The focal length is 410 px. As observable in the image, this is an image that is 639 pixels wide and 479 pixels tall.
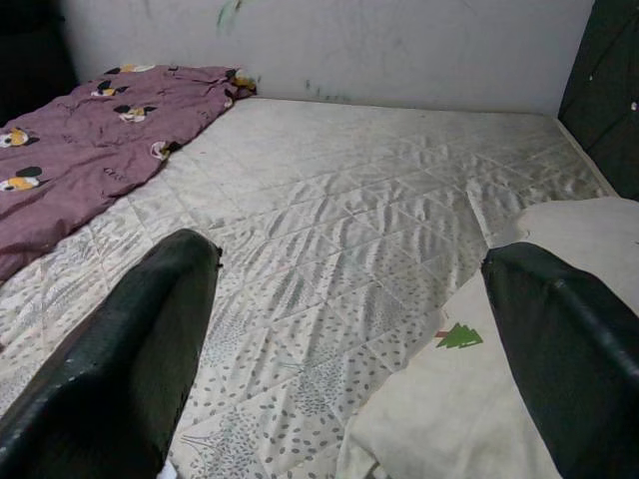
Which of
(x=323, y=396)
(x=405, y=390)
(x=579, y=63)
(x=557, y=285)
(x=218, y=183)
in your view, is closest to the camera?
(x=557, y=285)

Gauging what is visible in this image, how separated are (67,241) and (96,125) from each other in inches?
22.28

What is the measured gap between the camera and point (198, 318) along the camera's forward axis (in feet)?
0.29

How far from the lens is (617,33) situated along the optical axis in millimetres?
962

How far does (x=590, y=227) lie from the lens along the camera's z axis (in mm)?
519

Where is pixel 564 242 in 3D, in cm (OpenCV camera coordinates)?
(29.8, 0.6, 49.4)

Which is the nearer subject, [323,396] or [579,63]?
[323,396]

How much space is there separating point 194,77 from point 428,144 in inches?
34.27

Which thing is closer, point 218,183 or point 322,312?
point 322,312

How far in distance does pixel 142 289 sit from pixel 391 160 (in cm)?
101.6

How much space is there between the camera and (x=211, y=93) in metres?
1.39

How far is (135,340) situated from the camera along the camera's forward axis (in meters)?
0.06

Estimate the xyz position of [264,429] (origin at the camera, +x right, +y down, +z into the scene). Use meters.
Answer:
(-0.062, 0.218, 0.465)

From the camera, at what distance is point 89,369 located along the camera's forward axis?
55 millimetres

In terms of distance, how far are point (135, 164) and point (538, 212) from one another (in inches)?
34.97

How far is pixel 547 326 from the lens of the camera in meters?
0.08

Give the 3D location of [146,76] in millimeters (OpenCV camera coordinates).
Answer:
(-616, -579, 1453)

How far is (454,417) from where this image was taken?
1.143 feet

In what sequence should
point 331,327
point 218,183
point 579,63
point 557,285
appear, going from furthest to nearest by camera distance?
point 579,63
point 218,183
point 331,327
point 557,285

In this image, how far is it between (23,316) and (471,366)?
0.64 m

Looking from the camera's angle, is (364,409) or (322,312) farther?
(322,312)

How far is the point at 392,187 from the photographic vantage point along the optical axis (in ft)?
3.04

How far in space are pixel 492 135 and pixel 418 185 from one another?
1.272 ft
